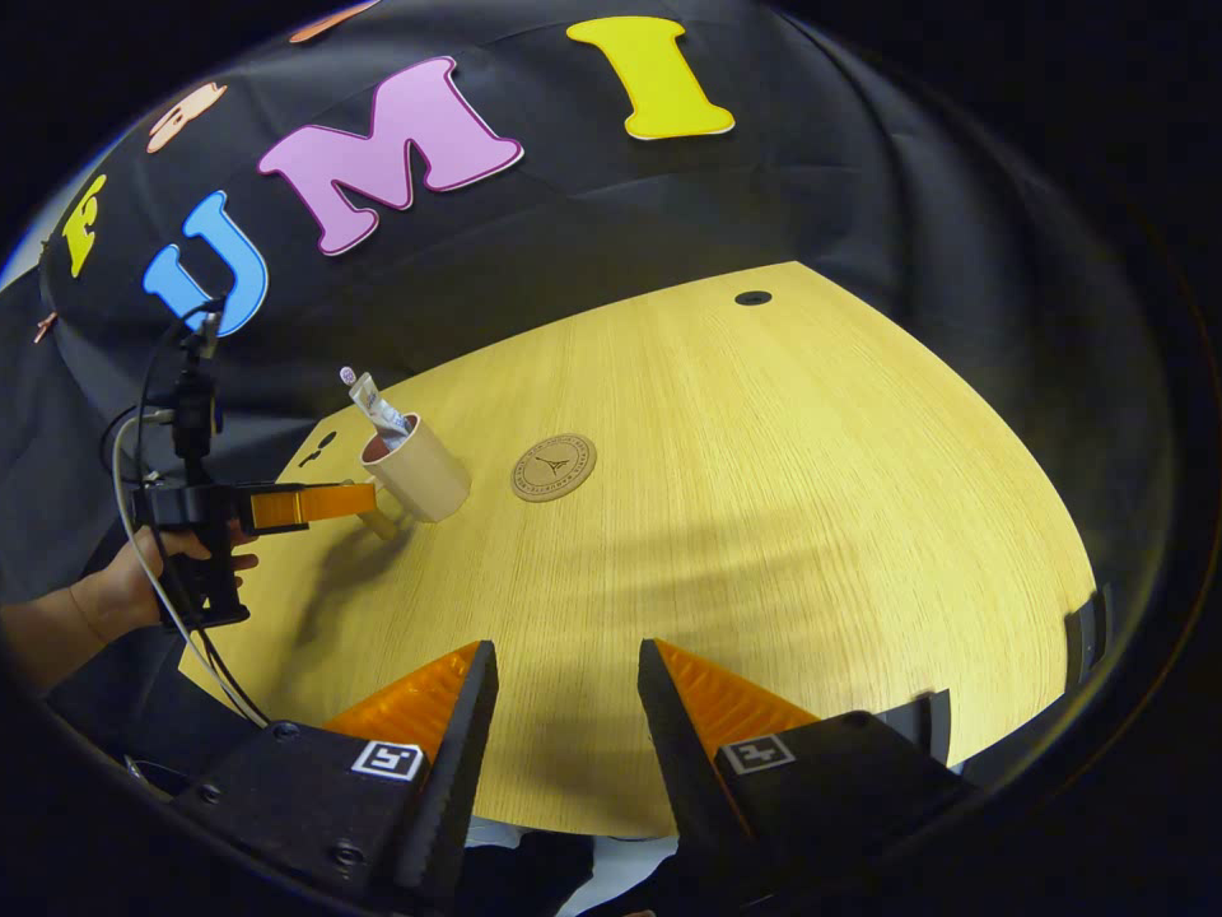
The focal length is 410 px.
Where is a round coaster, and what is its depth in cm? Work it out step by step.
Position in the image: (553, 466)
Endpoints: (513, 488), (594, 447)
Span in pixels = √((594 - 513)² + (488 - 447)²) = 91 px
Physical span ≈ 9.0 cm
Depth = focal length · physical span / span in pixels = 410 · 9.0 / 91 = 40.5 cm
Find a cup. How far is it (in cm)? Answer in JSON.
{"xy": [418, 469], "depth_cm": 38.1}
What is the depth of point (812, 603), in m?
0.193
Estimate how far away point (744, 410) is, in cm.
33.7
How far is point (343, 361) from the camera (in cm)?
70.8
